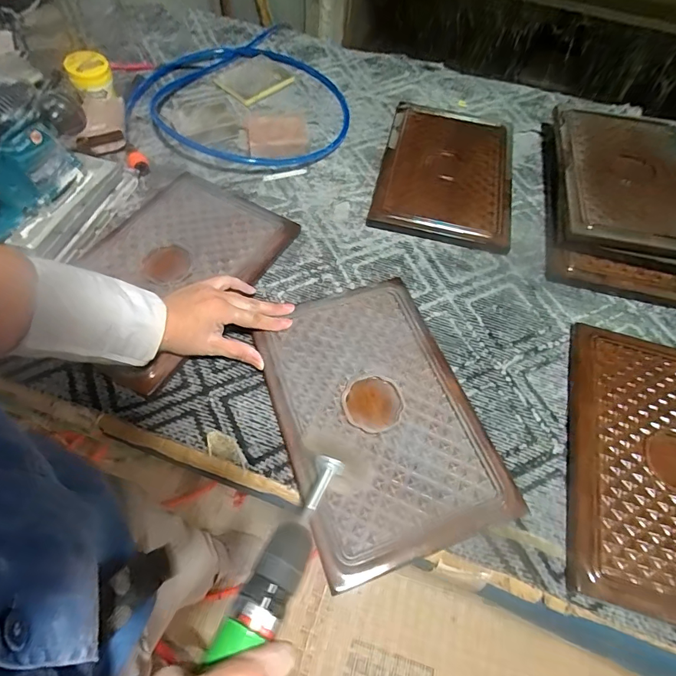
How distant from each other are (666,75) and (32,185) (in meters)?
2.25

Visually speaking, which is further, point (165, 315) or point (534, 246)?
point (534, 246)

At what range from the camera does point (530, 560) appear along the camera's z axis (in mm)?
411

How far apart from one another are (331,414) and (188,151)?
1.743 ft

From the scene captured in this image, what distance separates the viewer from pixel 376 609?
3.550 feet

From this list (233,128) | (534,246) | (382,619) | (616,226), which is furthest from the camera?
(382,619)

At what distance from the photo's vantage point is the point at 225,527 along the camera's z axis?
114.2 centimetres

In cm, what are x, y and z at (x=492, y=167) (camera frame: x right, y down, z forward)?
(25.4, -28.1, 68.9)

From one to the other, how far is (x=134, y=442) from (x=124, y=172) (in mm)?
419

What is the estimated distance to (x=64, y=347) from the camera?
0.37 metres

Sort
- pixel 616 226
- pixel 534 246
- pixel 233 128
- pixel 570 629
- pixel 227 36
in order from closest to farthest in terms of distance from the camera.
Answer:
pixel 570 629
pixel 616 226
pixel 534 246
pixel 233 128
pixel 227 36

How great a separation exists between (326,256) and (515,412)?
0.33 meters

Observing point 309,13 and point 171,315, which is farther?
point 309,13

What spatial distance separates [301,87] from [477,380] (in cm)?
66.9

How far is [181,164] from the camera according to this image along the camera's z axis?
0.68m

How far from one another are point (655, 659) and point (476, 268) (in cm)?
46.8

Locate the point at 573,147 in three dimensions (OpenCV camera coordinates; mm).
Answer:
(377, -306, 673)

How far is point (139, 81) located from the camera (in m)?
0.81

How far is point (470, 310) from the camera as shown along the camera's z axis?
22.39 inches

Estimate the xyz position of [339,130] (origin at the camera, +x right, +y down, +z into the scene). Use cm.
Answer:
(0.2, -37.5, 74.9)

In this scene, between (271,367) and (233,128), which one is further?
(233,128)

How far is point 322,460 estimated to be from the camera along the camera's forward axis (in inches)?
15.90

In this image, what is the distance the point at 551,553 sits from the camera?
41.7 centimetres
